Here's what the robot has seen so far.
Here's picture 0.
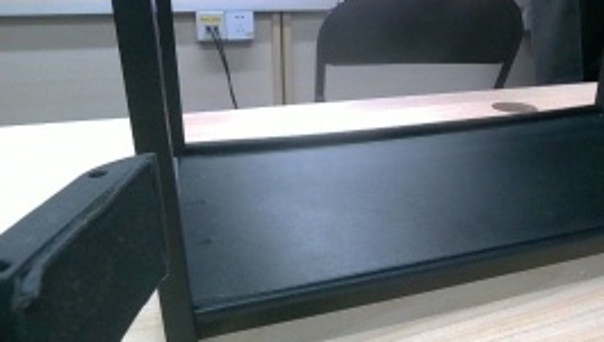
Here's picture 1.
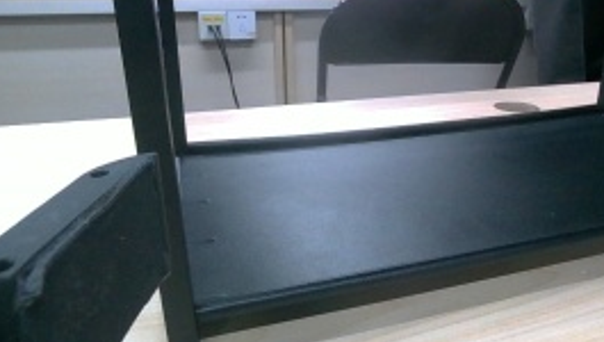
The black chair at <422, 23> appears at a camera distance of 1.0 metres.
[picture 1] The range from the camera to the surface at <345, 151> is 0.4 metres.
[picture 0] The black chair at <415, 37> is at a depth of 1.1 metres.
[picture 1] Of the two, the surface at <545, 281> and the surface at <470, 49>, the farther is the surface at <470, 49>.
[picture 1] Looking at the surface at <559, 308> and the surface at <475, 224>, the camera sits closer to the surface at <559, 308>.
